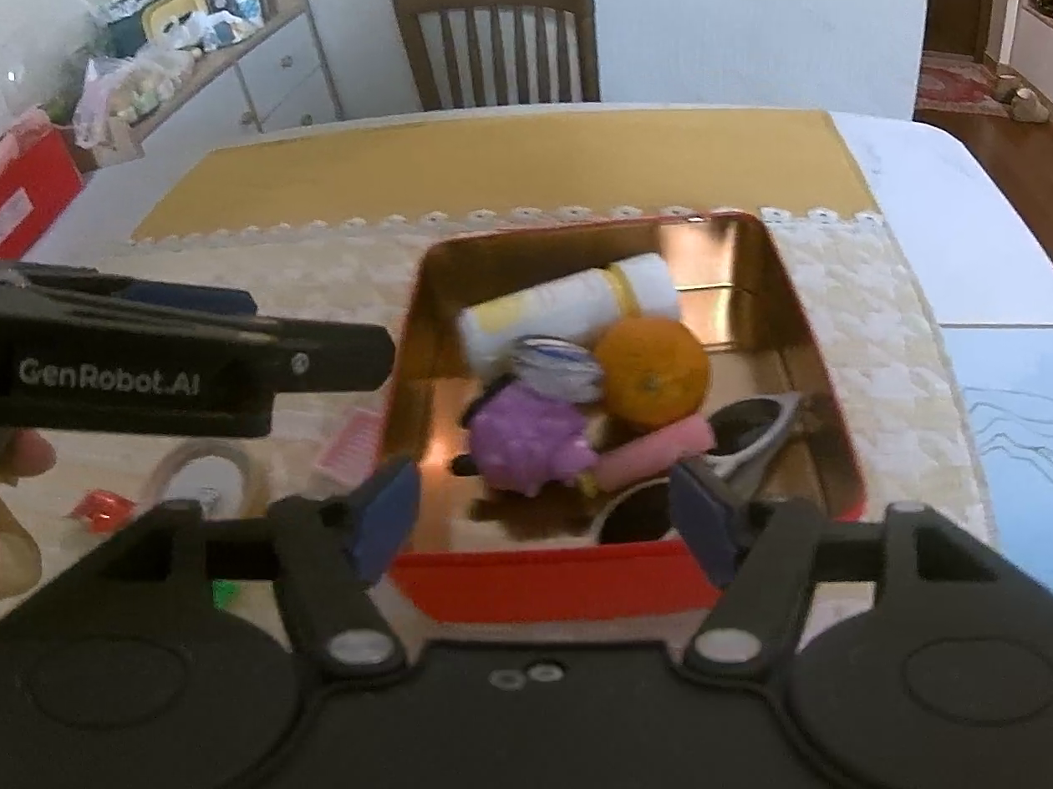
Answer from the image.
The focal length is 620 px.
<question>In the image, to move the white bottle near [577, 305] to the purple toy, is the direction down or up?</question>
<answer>down</answer>
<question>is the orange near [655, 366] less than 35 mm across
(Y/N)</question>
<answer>N</answer>
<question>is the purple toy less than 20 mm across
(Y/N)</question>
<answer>N</answer>
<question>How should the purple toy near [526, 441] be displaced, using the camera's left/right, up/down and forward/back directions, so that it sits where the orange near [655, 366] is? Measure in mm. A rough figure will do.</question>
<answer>right by 54 mm; up by 30 mm; forward by 9 mm</answer>
